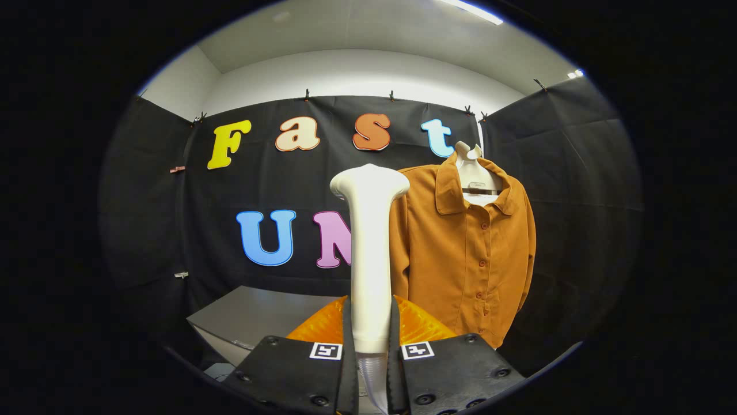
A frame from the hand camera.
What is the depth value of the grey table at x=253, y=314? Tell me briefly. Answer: The depth of the grey table at x=253, y=314 is 35.8 cm.
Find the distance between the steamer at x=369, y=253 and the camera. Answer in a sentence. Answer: The distance between the lens and the steamer at x=369, y=253 is 12.9 cm.
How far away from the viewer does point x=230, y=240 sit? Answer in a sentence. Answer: As far as I can tell, point x=230, y=240 is 76.1 cm from the camera.
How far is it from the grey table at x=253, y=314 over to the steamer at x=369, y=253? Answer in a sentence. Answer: The distance separating the grey table at x=253, y=314 and the steamer at x=369, y=253 is roughly 47.5 cm.
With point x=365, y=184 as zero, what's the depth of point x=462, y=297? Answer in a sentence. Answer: How much farther point x=462, y=297 is than point x=365, y=184 from the camera: 22.9 cm.
